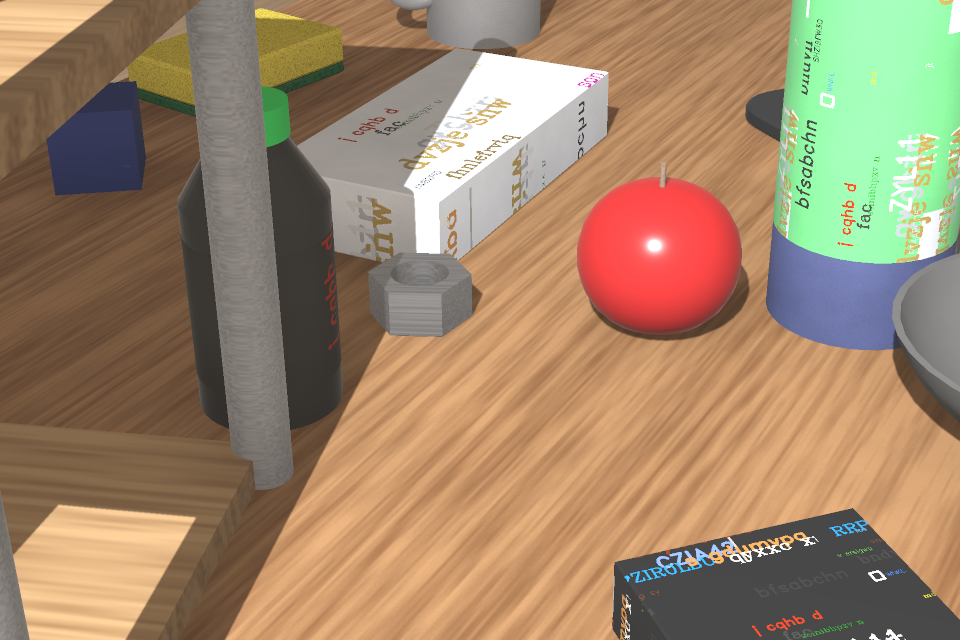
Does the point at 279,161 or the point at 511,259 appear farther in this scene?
the point at 511,259

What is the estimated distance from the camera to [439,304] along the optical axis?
24.82 inches

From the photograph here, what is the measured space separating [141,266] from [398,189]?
126mm

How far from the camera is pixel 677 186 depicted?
61.8cm

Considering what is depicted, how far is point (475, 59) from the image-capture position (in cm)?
83.8

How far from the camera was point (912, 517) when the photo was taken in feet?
1.71

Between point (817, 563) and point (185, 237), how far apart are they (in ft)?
0.82

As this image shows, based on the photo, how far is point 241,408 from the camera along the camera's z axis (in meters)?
0.53

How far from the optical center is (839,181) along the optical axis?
0.59m

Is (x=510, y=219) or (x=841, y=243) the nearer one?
(x=841, y=243)

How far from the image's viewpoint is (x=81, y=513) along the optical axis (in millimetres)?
508

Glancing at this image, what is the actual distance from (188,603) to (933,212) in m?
0.33

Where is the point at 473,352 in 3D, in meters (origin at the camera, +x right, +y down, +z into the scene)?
(-0.003, 0.013, 0.626)

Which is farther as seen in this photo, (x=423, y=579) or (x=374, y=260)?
(x=374, y=260)

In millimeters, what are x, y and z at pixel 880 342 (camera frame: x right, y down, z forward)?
(165, 9, 622)

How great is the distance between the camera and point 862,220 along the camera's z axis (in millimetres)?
598

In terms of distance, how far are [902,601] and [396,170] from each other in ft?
1.12
